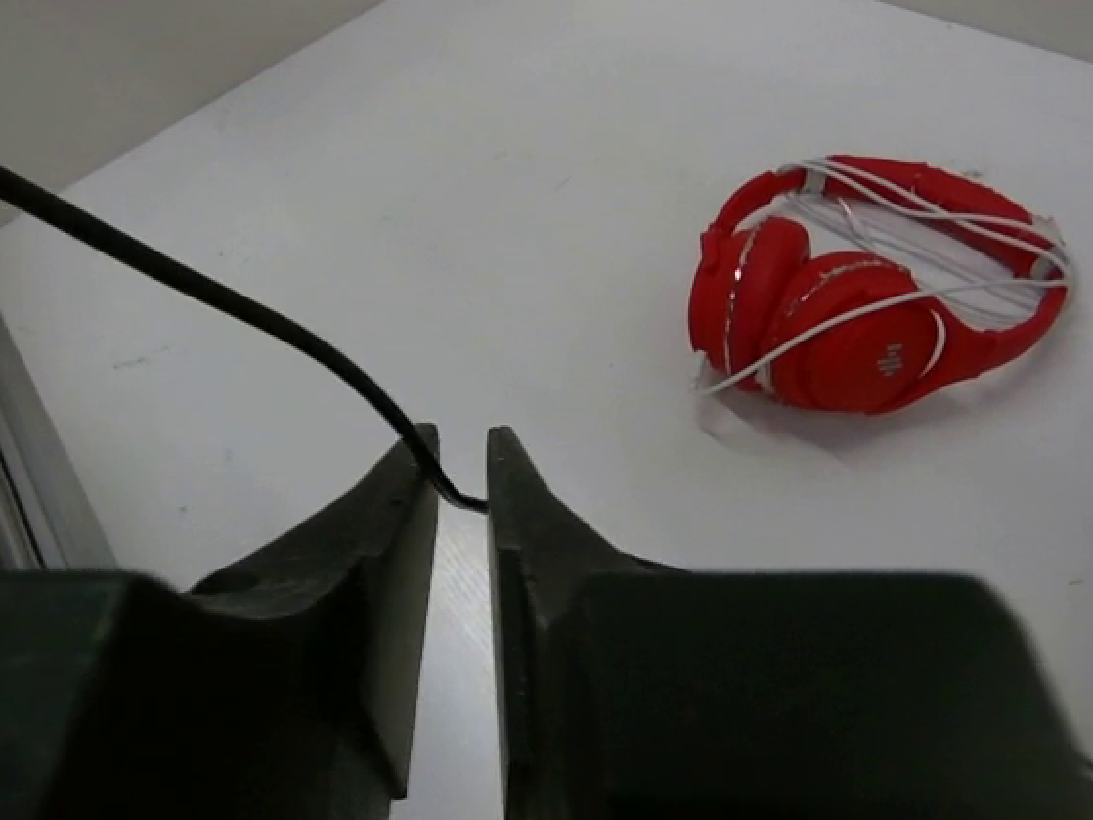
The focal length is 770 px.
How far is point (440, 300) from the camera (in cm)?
51.1
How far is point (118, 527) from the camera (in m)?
0.45
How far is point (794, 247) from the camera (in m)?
0.38
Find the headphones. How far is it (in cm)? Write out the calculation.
Pixel: (835, 331)
Edges: (698, 265), (1061, 310)
Size in pixels = √((1061 − 698)² + (310 − 265)²) = 366 px
Real size ≈ 17.8 cm
Distance = focal length × real size ÷ size in pixels = 770 × 17.8 ÷ 366 = 37.4 cm
